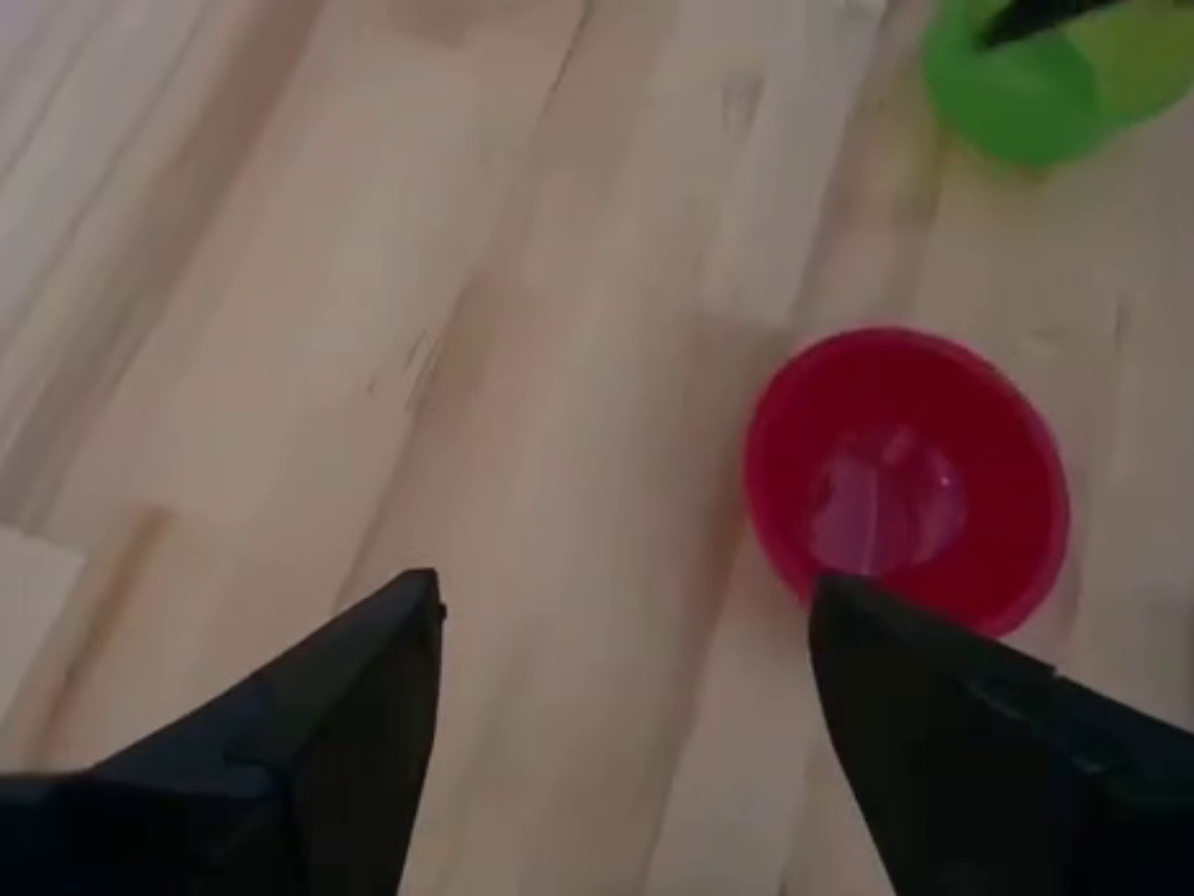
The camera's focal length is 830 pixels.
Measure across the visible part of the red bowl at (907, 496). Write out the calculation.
True size: about 11.5 cm
Edges: (745, 445), (1066, 503)
Size in the image = sqrt((1066 - 745)^2 + (503 - 445)^2) = 326 px
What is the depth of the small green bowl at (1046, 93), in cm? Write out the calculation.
True size: about 11.8 cm
Edges: (928, 83), (1192, 83)
Size in the image = 1192 - 928 = 264 px
Distance from the camera = focal length * true size / size in the image = 830 * 11.8 / 264 = 37.1 cm
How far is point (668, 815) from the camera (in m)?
0.30
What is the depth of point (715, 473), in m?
0.34
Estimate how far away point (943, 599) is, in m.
0.30
